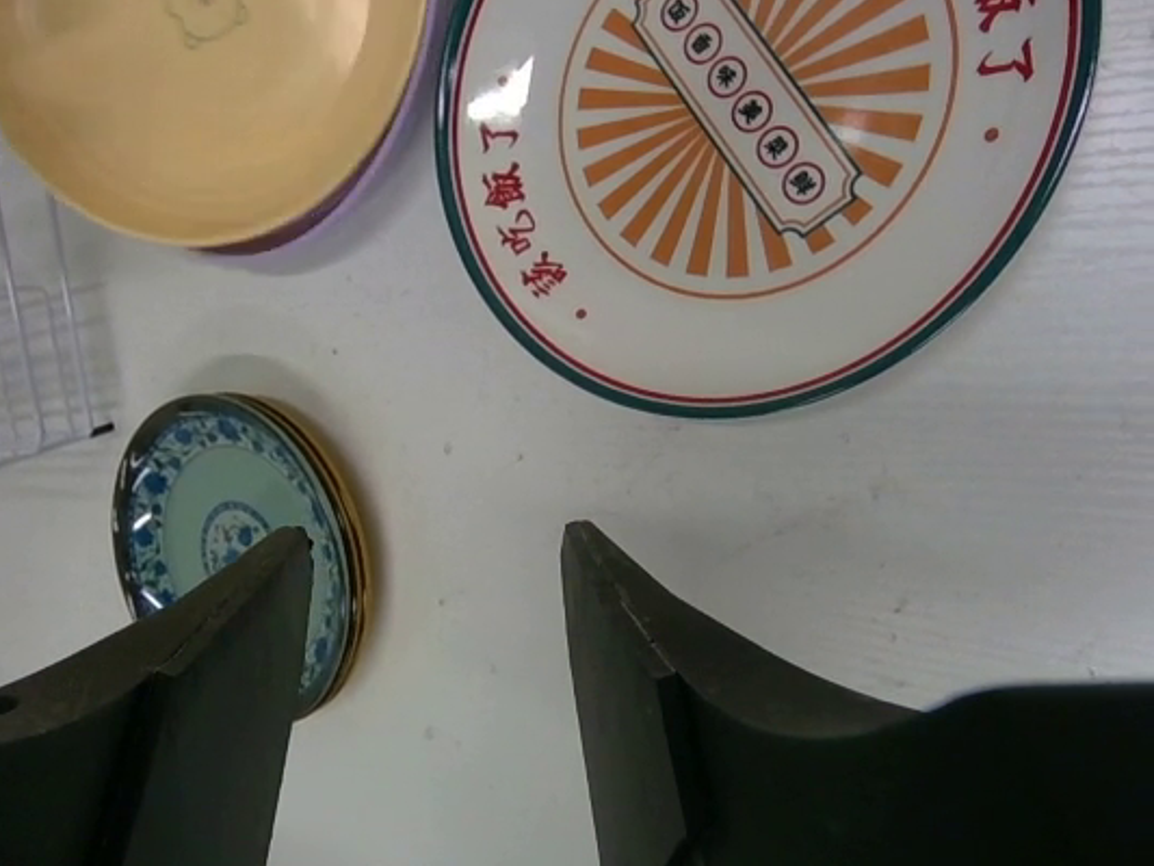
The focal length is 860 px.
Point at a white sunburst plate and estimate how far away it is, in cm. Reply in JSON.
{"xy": [752, 141], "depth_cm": 24.0}
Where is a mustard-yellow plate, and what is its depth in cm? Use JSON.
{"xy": [193, 66], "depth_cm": 35.7}
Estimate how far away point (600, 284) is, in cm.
26.9
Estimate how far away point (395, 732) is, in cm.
36.8
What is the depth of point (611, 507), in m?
0.296
